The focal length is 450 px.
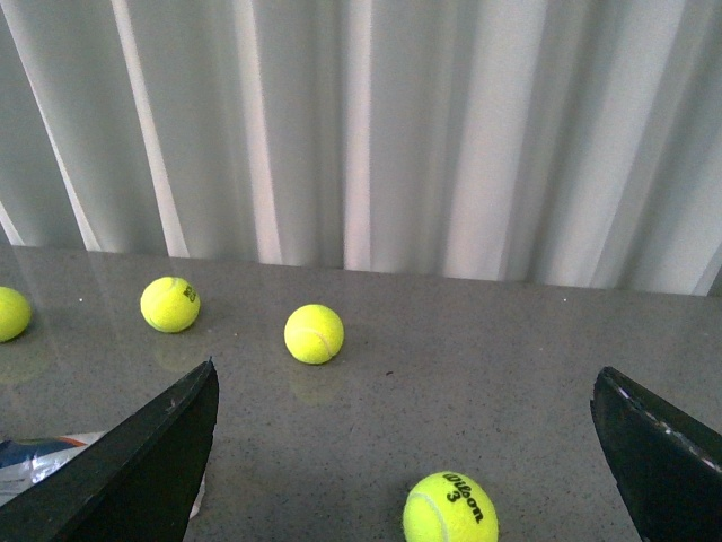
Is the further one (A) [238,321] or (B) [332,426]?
(A) [238,321]

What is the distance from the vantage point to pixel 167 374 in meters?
0.500

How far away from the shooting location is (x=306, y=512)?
366mm

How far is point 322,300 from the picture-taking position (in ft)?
2.077

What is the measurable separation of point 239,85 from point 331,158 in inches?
6.13

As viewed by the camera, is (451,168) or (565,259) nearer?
(451,168)

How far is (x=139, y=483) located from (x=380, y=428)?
0.393 m

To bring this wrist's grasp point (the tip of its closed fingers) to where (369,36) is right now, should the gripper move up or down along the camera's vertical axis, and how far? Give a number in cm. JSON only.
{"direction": "up", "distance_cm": 31.0}

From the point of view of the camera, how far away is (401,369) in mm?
513

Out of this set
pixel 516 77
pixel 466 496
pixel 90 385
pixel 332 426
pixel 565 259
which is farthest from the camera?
pixel 565 259

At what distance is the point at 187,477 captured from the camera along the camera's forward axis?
0.086m

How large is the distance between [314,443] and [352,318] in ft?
0.664

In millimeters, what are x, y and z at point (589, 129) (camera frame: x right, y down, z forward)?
(303, -196, 592)

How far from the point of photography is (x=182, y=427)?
0.269ft

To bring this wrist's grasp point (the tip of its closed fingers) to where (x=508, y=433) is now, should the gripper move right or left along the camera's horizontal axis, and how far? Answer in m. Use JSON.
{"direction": "right", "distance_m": 0.136}

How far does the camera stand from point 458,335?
1.872ft

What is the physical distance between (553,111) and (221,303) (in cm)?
51.6

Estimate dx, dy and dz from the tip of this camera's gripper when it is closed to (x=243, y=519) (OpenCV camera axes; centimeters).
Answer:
(-10.3, 17.4, 25.9)

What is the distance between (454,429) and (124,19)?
607 mm

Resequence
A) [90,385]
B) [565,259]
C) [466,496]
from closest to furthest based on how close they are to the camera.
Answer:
[466,496] < [90,385] < [565,259]

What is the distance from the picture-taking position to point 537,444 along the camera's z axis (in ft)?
1.403

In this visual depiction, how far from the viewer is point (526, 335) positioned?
1.887 ft

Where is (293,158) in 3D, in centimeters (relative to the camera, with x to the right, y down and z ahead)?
(-9.6, -16.8, 64.0)

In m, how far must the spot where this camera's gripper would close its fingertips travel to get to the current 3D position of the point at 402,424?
0.369

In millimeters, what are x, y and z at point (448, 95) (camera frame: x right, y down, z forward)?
(114, -238, 589)

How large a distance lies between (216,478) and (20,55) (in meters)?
0.583
